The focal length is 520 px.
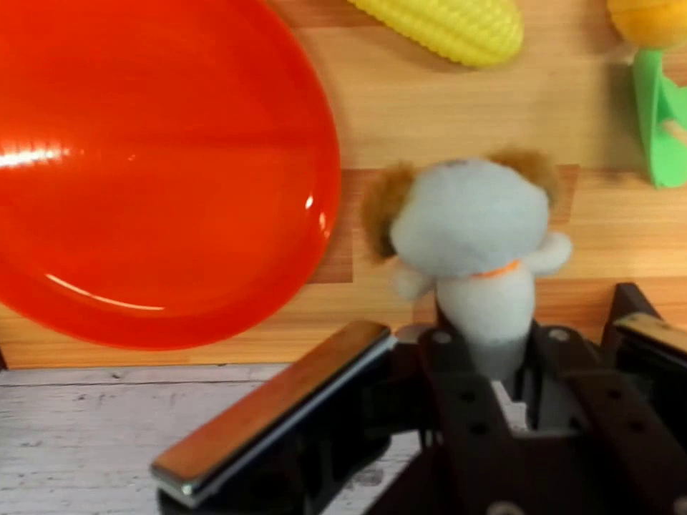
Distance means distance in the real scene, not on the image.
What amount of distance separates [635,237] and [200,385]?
0.244 meters

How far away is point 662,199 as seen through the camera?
253 mm

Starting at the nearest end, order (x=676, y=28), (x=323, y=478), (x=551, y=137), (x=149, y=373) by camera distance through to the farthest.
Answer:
1. (x=323, y=478)
2. (x=676, y=28)
3. (x=551, y=137)
4. (x=149, y=373)

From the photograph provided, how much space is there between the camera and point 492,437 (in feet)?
0.274

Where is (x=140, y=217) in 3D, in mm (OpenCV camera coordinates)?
(-99, -19, 267)

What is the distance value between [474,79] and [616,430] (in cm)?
18.6

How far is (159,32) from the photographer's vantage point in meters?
0.233

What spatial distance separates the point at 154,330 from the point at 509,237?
0.211m

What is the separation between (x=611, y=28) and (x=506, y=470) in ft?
0.703

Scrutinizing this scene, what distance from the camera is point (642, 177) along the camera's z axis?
24.7cm

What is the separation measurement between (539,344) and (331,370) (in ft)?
0.169

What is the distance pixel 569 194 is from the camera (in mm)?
254

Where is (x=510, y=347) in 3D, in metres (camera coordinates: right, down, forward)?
(0.044, 0.023, 0.134)

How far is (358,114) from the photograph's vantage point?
24.1cm

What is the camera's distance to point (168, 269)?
0.908ft

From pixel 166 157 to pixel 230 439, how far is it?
7.43 inches

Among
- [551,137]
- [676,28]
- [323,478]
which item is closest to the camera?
[323,478]

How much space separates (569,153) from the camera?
24.5 cm

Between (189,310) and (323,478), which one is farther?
(189,310)

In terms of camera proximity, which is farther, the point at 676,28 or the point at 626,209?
the point at 626,209

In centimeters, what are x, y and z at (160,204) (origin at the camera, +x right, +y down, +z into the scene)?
(-8.8, -2.6, 26.4)

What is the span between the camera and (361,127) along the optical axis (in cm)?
24.4

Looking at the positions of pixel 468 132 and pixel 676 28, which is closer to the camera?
pixel 676 28
